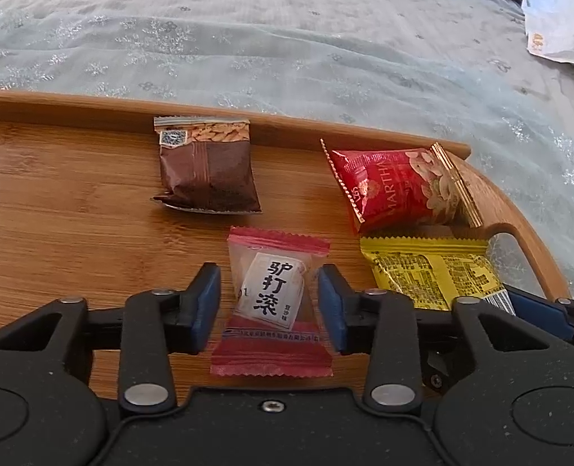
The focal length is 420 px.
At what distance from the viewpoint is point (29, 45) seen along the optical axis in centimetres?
27.6

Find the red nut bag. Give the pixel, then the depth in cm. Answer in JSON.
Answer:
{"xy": [398, 183], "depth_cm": 21.5}

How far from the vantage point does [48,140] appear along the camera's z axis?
210 mm

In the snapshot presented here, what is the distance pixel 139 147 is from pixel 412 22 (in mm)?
516

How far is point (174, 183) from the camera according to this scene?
0.656 ft

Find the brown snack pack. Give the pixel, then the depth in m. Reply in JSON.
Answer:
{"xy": [207, 167], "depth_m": 0.208}

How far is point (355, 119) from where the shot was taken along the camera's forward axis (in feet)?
1.039

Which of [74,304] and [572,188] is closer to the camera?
[74,304]

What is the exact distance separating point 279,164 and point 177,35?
0.172 meters

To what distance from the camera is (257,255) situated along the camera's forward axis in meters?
0.176

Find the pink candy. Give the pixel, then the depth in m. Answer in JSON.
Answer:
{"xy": [271, 300], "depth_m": 0.161}

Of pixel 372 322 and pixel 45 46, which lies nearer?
pixel 372 322

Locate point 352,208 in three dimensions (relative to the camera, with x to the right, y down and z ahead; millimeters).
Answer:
(34, -12, 215)

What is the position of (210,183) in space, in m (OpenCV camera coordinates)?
(-0.037, -0.024, 0.203)

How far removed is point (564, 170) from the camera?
1.097ft

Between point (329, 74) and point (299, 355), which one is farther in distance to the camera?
point (329, 74)

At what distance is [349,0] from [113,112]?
488 mm

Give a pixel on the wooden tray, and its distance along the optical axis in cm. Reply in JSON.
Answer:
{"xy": [10, 204], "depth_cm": 17.8}

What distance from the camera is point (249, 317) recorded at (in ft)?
0.518

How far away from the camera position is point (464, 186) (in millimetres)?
240

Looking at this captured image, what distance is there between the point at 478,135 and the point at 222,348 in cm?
29.5
